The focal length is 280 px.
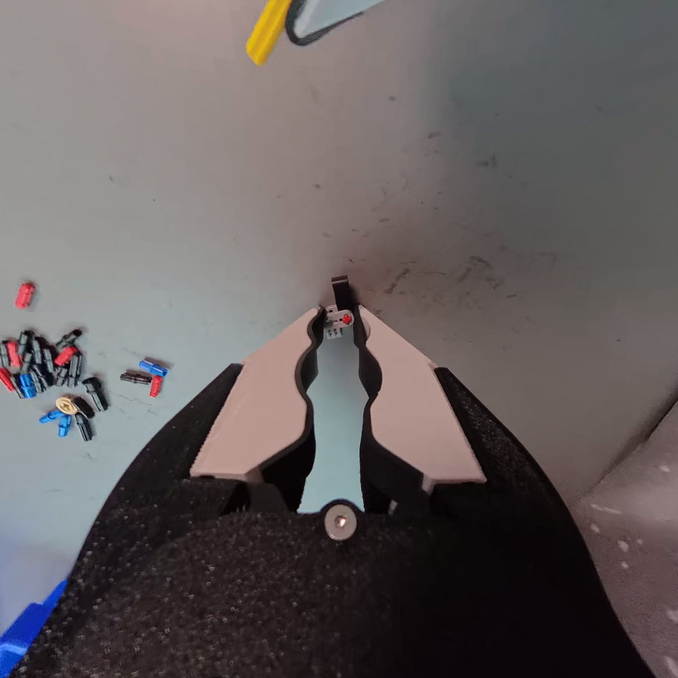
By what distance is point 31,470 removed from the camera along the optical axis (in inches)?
8.40

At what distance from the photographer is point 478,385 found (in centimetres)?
17.1

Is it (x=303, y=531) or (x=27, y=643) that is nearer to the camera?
(x=303, y=531)

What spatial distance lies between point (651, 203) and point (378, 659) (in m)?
0.193

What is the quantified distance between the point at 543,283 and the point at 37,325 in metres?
0.278

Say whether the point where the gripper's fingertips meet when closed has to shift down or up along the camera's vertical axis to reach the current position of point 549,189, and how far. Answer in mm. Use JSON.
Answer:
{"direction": "up", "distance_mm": 53}

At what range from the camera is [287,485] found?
2.87 inches

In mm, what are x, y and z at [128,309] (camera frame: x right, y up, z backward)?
(-117, 17, -158)

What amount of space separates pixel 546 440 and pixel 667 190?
145 millimetres

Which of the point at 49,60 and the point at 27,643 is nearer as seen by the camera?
the point at 49,60

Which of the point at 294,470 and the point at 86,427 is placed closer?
the point at 294,470

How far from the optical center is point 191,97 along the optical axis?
11.8 centimetres

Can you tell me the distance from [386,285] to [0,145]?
7.32 inches

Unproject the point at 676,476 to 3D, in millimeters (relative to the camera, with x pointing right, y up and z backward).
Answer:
(177, -72, -150)

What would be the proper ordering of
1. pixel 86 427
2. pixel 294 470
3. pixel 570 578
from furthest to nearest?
1. pixel 86 427
2. pixel 294 470
3. pixel 570 578

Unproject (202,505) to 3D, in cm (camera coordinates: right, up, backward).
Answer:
(-2.8, -3.4, -5.8)

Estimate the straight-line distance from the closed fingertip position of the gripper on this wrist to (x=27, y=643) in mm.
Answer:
357

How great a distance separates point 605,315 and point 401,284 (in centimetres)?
11.0

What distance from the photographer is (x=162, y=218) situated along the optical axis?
13.8 centimetres

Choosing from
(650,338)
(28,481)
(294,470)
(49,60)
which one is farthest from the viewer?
(28,481)

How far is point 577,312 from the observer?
150 mm

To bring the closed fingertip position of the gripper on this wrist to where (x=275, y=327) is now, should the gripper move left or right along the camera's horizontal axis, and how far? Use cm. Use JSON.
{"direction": "left", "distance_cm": 3.6}

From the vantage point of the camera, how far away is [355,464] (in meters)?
0.201

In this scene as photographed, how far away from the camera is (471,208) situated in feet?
0.432

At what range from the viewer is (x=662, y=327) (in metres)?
0.152

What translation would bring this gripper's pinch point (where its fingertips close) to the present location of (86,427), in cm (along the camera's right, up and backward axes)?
(-16.9, -7.4, -3.7)

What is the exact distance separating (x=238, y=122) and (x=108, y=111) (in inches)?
2.17
